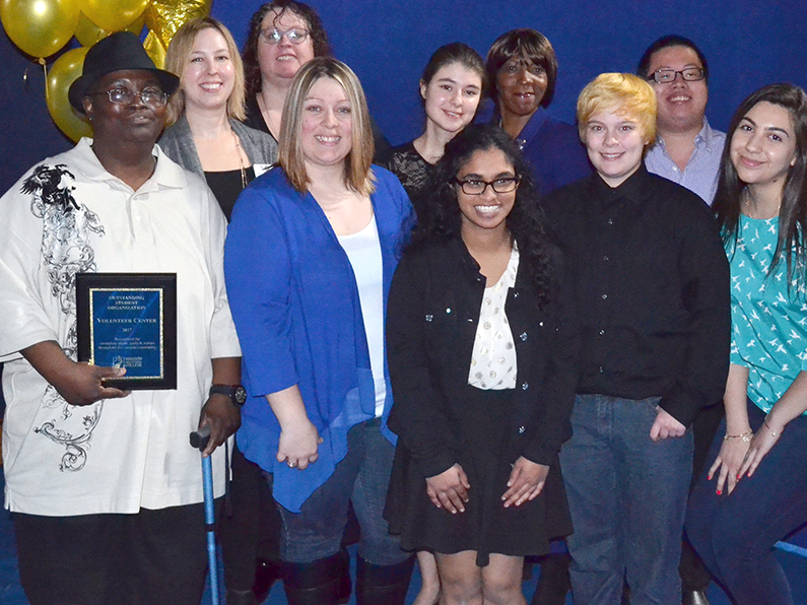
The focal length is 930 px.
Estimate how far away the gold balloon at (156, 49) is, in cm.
392.6
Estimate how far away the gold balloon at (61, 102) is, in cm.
387.7
